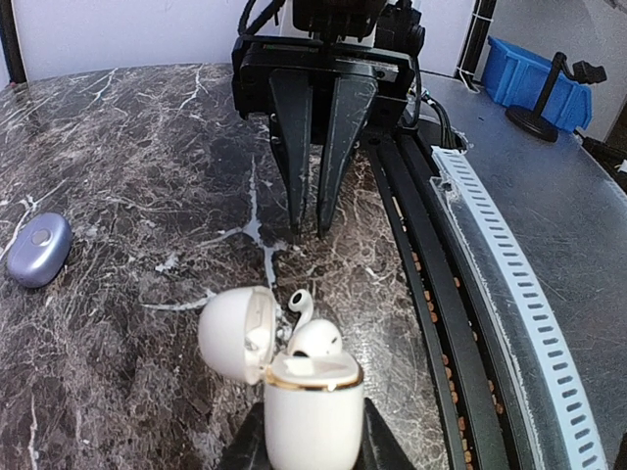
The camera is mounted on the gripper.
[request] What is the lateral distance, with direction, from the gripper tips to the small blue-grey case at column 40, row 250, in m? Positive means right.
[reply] -0.188
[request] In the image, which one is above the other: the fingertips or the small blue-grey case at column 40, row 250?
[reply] the small blue-grey case at column 40, row 250
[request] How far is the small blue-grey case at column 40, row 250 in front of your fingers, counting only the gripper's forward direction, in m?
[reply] 0.101
